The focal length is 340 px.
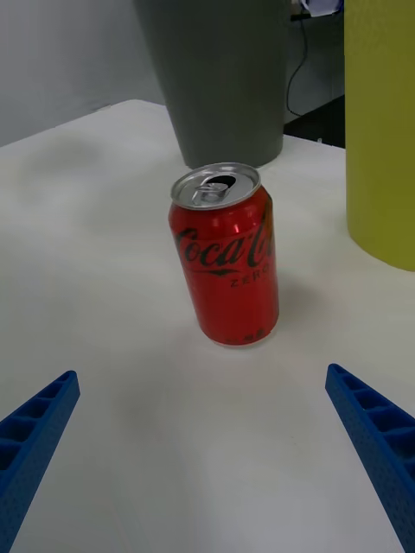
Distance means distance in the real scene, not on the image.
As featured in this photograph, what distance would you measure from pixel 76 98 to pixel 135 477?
159.8cm

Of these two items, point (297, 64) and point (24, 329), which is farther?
point (297, 64)

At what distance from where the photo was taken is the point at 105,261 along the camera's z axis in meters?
0.385

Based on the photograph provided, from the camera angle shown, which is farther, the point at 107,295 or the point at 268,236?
the point at 107,295

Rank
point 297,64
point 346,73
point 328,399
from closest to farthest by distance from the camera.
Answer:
point 328,399, point 346,73, point 297,64

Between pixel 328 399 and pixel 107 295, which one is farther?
pixel 107 295

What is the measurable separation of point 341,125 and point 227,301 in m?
2.710

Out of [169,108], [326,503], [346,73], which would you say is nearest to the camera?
[326,503]

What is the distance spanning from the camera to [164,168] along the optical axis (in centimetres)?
56.6

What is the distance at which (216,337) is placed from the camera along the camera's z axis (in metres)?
0.260

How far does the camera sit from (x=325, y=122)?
257.0 cm

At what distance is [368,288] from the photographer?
0.288 m

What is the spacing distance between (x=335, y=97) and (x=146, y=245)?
3.038 meters

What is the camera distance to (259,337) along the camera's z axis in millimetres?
259

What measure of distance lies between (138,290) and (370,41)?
26.8 cm

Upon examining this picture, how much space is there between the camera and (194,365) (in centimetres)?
25.9

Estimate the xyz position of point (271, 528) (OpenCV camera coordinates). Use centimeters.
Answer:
(3.5, 12.9, 17.4)

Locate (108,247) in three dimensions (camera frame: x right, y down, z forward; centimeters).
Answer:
(-11.4, -3.8, 40.7)

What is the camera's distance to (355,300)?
0.281 metres

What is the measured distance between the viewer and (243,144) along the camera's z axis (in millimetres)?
470

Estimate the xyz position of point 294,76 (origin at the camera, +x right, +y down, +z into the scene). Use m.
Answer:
(0.633, -1.423, 2.357)

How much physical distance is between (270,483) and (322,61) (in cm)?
299.2

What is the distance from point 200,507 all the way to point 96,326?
6.92 inches
